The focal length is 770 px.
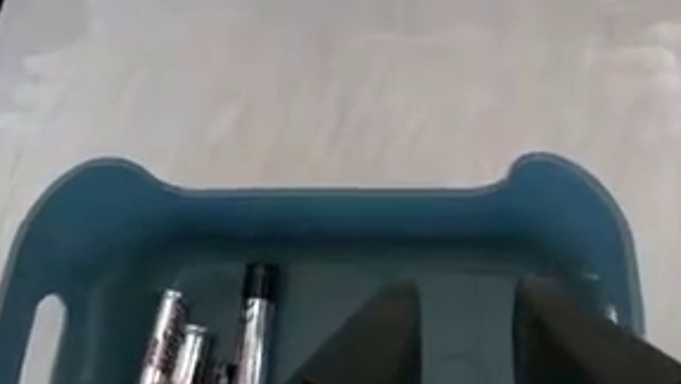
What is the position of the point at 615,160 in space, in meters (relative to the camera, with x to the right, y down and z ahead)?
(0.088, -0.010, 0.240)

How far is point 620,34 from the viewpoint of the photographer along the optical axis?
257 millimetres

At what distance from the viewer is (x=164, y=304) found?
236 mm

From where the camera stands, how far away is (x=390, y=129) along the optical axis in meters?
0.262

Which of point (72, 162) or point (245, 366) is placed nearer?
point (245, 366)

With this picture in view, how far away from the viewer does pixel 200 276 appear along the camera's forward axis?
244mm

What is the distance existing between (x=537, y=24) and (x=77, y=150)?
17.1 centimetres

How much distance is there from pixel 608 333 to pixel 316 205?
0.142 meters

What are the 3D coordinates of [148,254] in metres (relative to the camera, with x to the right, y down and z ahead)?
(-0.058, 0.019, 0.238)

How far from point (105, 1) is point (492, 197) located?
188 mm

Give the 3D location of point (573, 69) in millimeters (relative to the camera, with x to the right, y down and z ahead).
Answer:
(79, -42, 256)

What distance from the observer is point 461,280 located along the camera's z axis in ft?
0.756

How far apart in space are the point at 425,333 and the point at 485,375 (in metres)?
0.021

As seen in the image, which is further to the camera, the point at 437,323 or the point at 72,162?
the point at 72,162

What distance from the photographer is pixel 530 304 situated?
0.307 ft

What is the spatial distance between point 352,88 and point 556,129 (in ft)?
0.237

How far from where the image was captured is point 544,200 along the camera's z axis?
194mm

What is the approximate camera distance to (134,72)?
0.295 metres

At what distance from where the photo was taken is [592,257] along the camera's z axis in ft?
0.628

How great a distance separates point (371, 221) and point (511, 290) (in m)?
0.047
